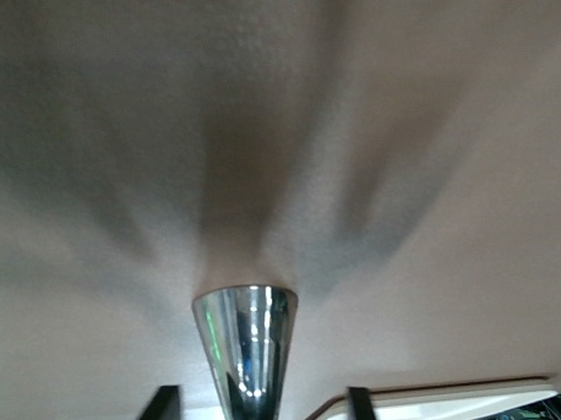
Going by depth from the camera, is the point at (x=88, y=361) the nearer one relative to the jigger at (x=246, y=339)?
no
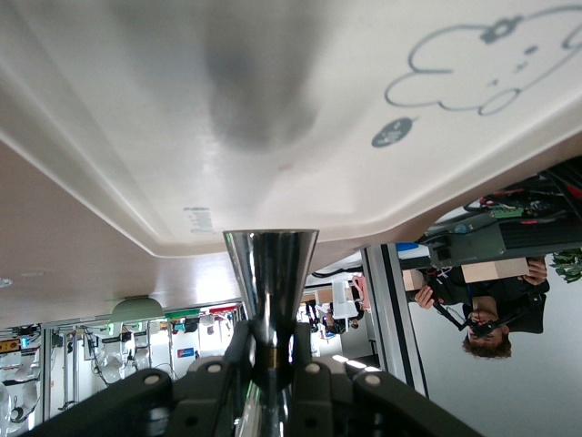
Going by depth from the camera, is the shiny metal cup at (x=271, y=263) the nearer one relative to the point at (x=388, y=369)?
yes
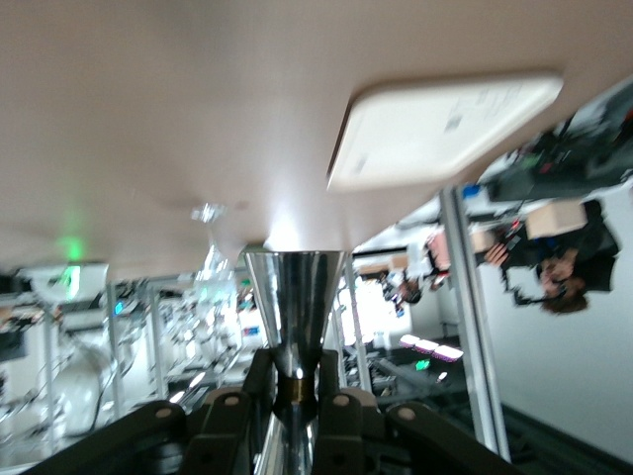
Going by depth from the camera, is the tray at (x=445, y=129) the nearer one relative to the metal jigger at (x=295, y=297)?
no
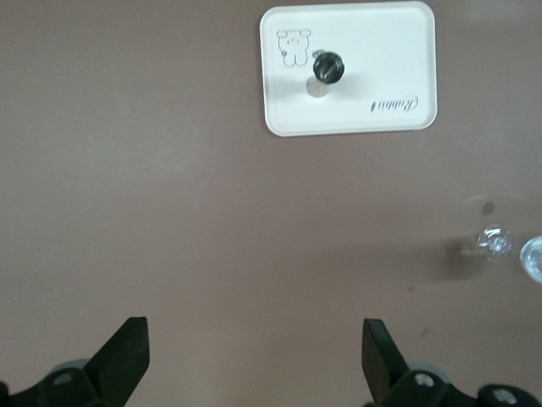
Going by depth from the camera, is the bottle at (x=327, y=65) the nearer one relative to the point at (x=503, y=343)?
yes
